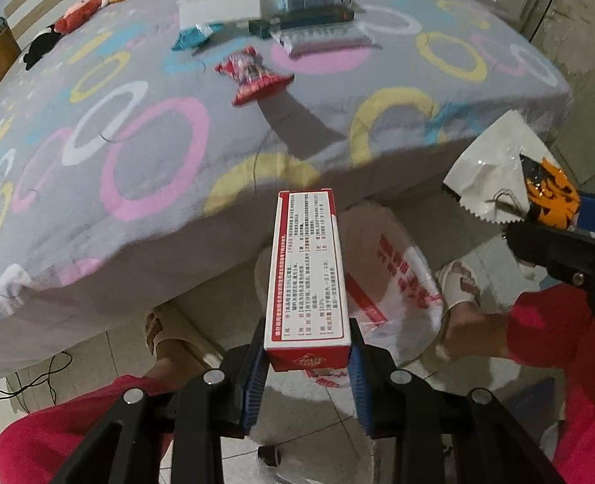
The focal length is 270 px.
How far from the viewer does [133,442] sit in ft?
0.146

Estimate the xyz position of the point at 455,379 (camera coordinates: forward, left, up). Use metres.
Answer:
(0.493, -0.365, -0.314)

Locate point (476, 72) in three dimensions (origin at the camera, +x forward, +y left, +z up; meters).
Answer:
(0.206, -0.191, 0.189)

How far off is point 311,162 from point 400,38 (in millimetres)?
202

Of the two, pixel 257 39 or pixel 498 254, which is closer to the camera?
pixel 257 39

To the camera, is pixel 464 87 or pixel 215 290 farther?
pixel 215 290

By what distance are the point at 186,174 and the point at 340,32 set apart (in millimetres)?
194

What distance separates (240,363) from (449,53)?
0.347 meters

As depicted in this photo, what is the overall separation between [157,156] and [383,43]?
9.53 inches

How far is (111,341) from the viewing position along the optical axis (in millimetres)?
552

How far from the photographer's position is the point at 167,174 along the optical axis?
17.2cm

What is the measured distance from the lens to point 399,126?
0.195 metres

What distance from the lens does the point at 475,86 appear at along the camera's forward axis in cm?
19.8

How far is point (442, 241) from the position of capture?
0.606 m

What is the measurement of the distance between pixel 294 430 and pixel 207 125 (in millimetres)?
572

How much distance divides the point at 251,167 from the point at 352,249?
354mm

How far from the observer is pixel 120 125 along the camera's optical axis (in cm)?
19.0

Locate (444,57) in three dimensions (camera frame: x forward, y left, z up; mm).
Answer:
(213, -155, 204)

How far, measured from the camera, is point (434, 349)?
1.691ft

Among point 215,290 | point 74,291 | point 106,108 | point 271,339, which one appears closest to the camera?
point 271,339

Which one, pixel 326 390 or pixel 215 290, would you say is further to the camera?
pixel 215 290

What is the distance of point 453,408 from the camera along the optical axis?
6.0cm

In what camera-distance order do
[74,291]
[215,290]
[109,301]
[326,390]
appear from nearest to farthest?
[74,291], [109,301], [326,390], [215,290]
